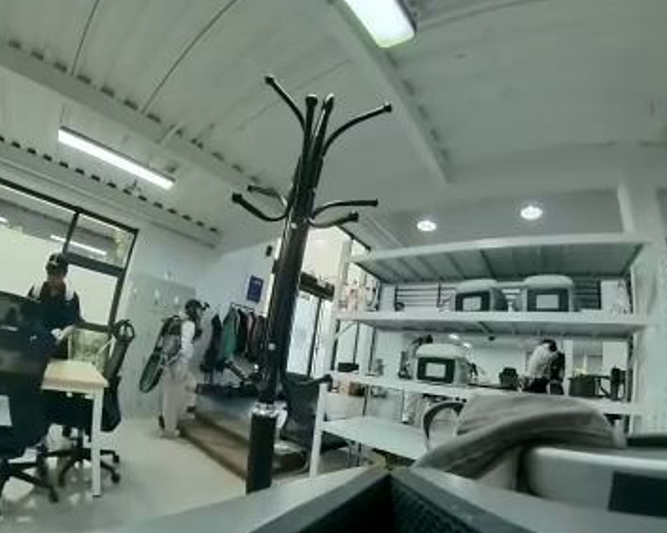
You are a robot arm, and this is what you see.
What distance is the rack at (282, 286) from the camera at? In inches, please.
21.4 in
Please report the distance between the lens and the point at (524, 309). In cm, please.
126.6 cm
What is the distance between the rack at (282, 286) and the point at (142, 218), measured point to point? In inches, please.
165.4 in
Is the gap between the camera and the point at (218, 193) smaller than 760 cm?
Yes
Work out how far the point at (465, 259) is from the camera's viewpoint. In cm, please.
167.4 cm
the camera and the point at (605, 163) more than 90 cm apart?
Yes
